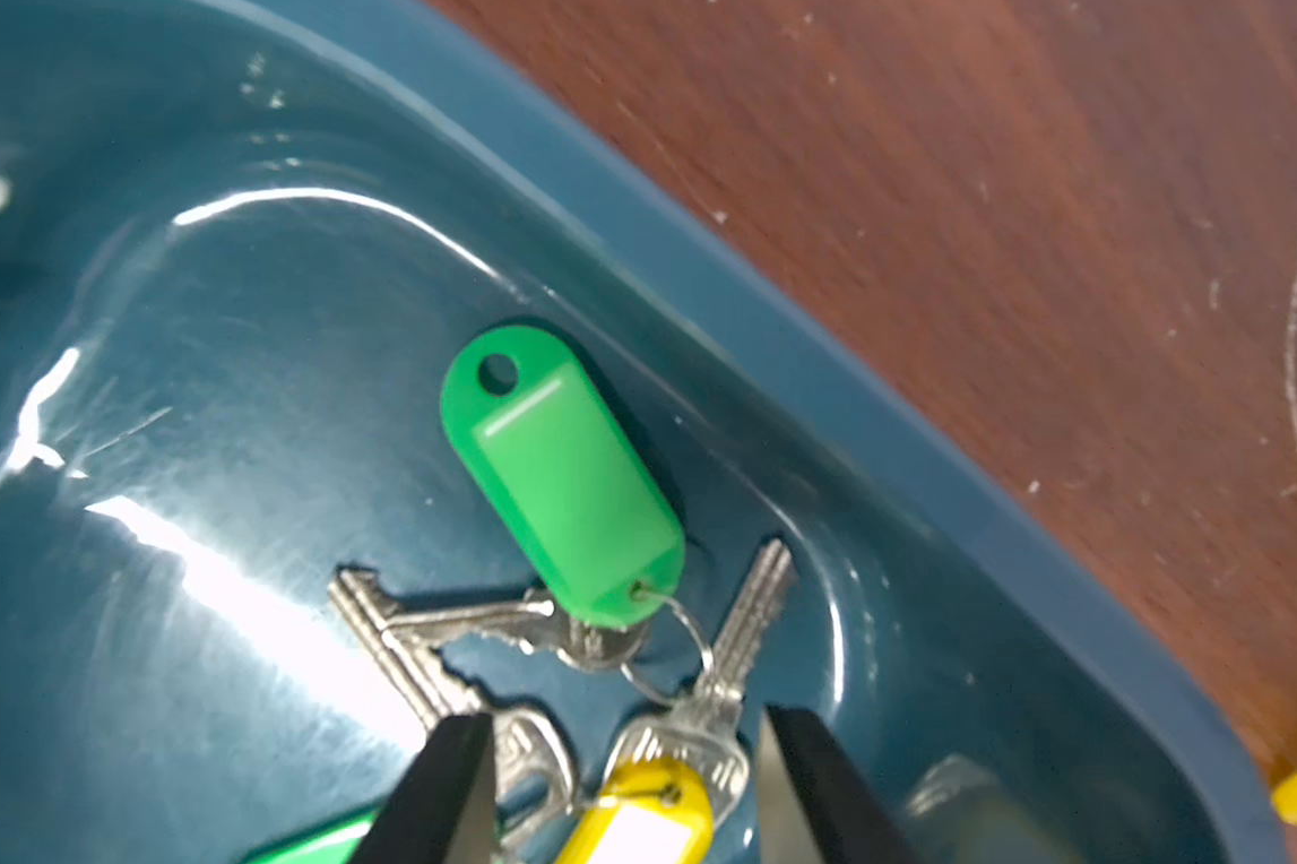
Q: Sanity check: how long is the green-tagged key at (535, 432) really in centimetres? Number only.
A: 5.1
